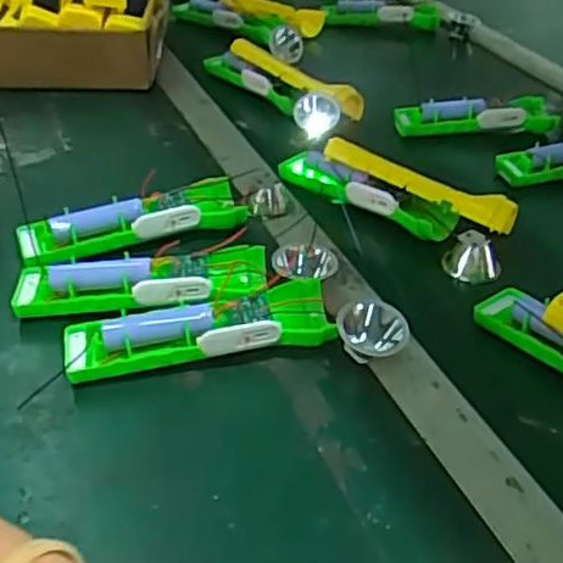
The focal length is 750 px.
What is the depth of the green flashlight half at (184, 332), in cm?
46.9
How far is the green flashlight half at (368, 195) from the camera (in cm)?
63.2
